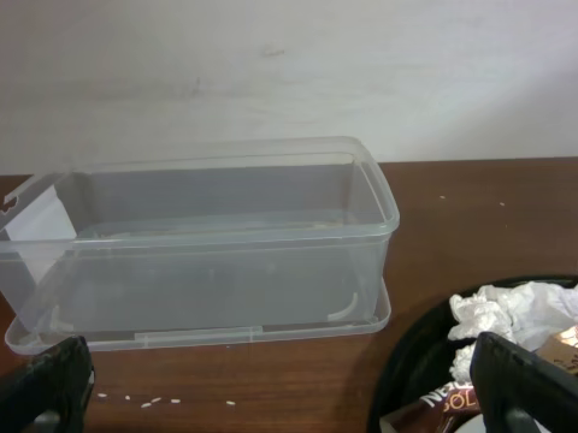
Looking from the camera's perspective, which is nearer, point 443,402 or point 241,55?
point 443,402

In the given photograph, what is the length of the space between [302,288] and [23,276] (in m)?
0.21

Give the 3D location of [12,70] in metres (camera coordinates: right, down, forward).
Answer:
(-0.400, -0.212, 0.557)

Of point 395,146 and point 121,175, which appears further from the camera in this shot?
point 395,146

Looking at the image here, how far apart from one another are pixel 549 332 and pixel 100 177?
44.2 centimetres

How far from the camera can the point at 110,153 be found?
2.036ft

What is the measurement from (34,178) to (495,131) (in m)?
0.61

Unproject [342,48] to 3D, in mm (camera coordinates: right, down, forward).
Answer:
(74, -232, 539)

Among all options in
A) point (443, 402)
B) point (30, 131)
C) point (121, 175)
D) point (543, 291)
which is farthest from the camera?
point (30, 131)

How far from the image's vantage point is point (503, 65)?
0.55 m

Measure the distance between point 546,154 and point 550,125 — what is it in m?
0.05

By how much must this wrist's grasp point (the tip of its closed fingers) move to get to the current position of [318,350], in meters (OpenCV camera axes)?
(0.025, 0.072, 0.212)

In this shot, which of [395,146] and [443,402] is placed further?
[395,146]

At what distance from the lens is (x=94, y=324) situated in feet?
1.03

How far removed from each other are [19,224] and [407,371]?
33.2cm

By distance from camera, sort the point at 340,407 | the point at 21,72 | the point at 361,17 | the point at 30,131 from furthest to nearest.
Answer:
the point at 30,131 > the point at 21,72 > the point at 361,17 > the point at 340,407

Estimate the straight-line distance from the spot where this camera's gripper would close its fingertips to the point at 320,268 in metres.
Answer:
0.20

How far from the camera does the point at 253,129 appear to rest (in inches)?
23.59

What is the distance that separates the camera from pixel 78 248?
0.27m

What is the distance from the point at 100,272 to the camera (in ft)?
0.92

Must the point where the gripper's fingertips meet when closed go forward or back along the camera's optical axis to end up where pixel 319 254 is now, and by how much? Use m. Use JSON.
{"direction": "forward", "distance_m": 0.184}

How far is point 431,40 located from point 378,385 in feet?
1.53

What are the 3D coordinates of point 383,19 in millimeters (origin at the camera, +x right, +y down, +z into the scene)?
(126, -263, 520)

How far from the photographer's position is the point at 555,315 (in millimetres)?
291

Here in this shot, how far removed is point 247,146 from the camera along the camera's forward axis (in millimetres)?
609

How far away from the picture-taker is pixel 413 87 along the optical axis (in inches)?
22.19

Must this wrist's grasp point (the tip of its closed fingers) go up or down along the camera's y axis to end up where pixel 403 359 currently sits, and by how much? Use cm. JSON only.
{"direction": "down", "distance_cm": 6.7}
